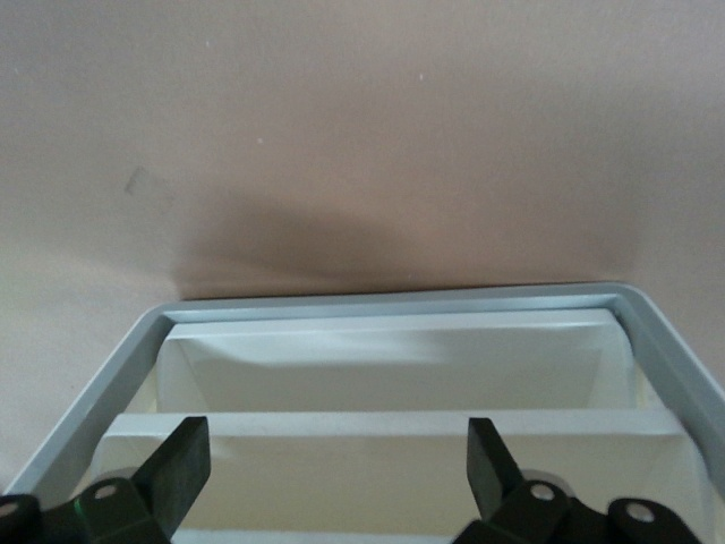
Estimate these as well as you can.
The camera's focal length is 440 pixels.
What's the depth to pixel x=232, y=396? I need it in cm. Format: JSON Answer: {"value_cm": 28.3}
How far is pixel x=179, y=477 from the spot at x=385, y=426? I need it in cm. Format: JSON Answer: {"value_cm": 8.5}
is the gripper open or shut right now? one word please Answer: open
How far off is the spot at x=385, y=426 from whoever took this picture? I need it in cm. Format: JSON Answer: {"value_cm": 18.5}
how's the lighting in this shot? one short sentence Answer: it's a bit dim, with soft shadows on the plain surface.
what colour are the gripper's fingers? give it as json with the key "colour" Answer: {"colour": "black"}
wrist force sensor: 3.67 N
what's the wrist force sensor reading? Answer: 3.67 N
